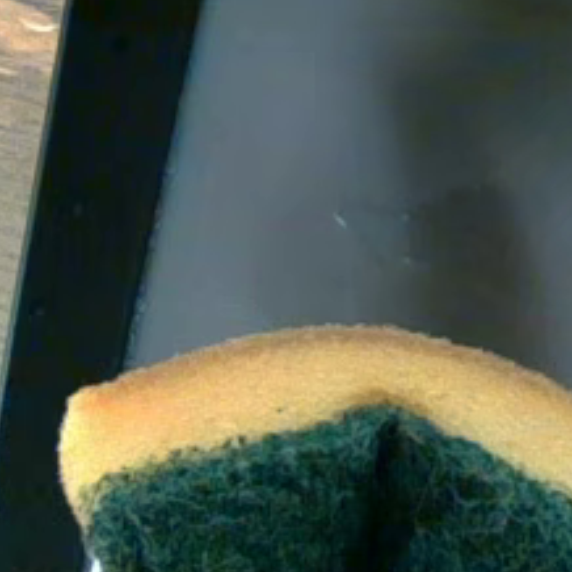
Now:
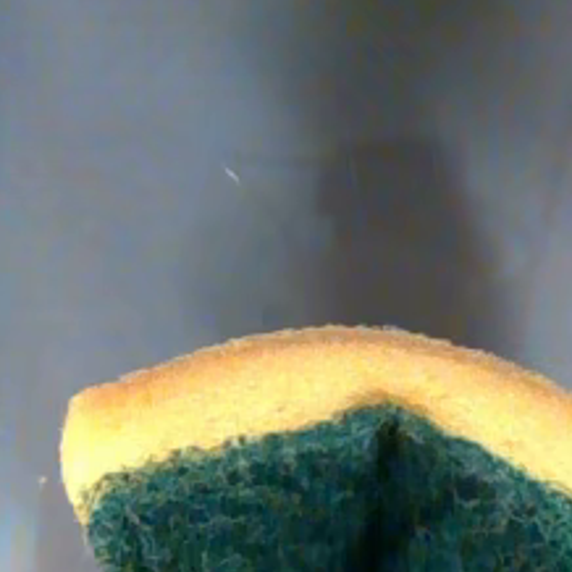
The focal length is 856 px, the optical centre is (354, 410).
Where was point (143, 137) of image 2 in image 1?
[335, 213]
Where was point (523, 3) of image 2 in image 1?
out of view
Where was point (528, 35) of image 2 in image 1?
out of view
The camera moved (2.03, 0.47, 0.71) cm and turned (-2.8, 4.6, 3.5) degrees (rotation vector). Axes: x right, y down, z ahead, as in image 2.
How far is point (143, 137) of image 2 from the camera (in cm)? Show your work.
Match in image 1: (335, 213)
Lens distortion: small
Corrected for the turn = (335, 213) rotated by (2.8, -4.6, -3.5) degrees = (252, 171)
Shift in x = 252 - 143 = 109 px
Pixels from centre = 252 - 354 = -102 px
Depth = (focal length * move right - pixels from centre * move ahead) / shift = (856 * 2.03 - (-102) * 0.71) / 109 = (1737.68 - (-72.42)) / 109 = 1810.1 / 109 = 16.6 cm
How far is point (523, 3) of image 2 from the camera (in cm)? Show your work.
Match in image 1: out of view, so can't triangulate
Estimated depth ~ 15.6 cm
